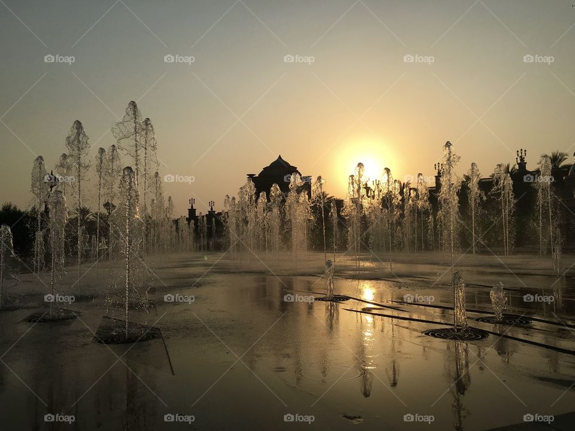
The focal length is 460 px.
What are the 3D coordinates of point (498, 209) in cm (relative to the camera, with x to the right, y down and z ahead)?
(1760, -53, 3881)

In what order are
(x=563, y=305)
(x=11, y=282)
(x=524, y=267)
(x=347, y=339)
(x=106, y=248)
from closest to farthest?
1. (x=347, y=339)
2. (x=563, y=305)
3. (x=11, y=282)
4. (x=524, y=267)
5. (x=106, y=248)

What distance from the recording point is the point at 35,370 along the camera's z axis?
568 centimetres

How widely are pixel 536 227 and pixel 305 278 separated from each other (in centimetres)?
2657

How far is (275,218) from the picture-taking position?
43875 millimetres

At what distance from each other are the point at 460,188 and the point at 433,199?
6.14 metres

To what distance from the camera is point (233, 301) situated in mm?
11305

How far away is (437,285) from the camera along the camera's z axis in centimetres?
1408

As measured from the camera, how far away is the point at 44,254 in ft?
91.5

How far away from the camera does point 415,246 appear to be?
42906mm

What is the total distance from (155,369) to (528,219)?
3807cm

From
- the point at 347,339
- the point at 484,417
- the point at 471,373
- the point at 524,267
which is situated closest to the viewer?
the point at 484,417

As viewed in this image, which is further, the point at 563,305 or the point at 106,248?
the point at 106,248

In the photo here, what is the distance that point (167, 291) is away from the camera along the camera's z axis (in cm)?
1346

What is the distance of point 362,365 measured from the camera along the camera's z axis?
5.84 metres

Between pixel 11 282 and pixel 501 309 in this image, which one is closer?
pixel 501 309

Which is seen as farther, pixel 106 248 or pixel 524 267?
pixel 106 248

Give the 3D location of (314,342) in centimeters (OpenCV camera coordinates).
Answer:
(41, 193, 707)

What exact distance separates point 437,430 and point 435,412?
1.30 feet

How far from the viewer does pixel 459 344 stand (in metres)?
6.79

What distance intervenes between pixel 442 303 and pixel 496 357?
4.45 m

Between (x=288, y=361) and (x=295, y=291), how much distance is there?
731 cm

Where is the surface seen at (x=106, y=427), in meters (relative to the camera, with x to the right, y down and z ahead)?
(-1.61, 1.88, 4.12)
